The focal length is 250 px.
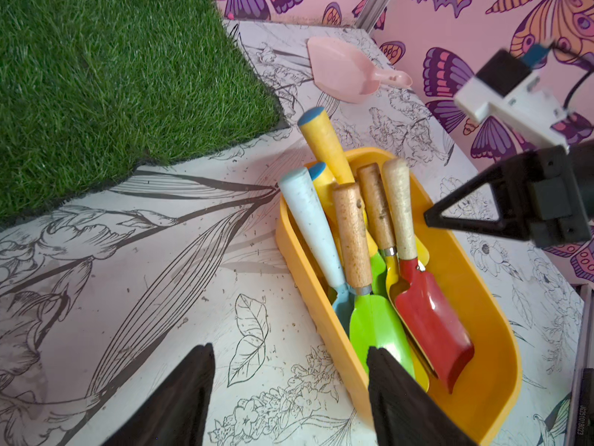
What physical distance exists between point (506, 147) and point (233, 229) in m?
0.585

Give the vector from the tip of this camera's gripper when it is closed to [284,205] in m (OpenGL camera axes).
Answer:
(-0.008, 0.061, -0.096)

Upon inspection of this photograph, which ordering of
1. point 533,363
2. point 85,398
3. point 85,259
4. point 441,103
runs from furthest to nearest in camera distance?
point 441,103
point 533,363
point 85,259
point 85,398

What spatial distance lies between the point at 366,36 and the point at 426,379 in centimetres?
64.1

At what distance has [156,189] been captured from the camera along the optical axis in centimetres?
22.7

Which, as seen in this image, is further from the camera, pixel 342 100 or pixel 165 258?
pixel 342 100

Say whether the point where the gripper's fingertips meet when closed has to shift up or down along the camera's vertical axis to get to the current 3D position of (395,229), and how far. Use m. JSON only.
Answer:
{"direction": "up", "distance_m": 0.043}

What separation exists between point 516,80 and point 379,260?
165 millimetres

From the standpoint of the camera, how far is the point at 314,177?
194 millimetres

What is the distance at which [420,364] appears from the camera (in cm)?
23.0

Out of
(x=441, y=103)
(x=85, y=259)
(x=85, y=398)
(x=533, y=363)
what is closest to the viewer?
(x=85, y=398)

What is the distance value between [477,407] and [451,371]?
2.8 centimetres

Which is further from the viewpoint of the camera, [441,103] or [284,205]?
[441,103]

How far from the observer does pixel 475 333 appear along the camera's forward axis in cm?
23.4

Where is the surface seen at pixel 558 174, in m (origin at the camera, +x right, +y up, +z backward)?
(0.183, 0.032, -0.178)

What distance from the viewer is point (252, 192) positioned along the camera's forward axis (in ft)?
0.884

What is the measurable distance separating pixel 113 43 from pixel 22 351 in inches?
9.96

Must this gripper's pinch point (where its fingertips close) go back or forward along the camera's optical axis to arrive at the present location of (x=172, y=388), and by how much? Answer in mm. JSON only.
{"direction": "back", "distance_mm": 24}

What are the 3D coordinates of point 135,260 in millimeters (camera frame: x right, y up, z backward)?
(-129, -28, -198)

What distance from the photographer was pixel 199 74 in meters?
0.272

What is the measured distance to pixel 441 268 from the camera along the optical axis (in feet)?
0.828

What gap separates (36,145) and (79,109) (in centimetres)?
4.0

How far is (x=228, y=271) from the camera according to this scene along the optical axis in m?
0.224

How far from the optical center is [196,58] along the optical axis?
279 millimetres

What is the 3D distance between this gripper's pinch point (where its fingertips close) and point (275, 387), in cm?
12.9

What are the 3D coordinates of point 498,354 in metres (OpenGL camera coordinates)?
(0.170, -0.104, -0.217)

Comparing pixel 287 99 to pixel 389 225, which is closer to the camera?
pixel 389 225
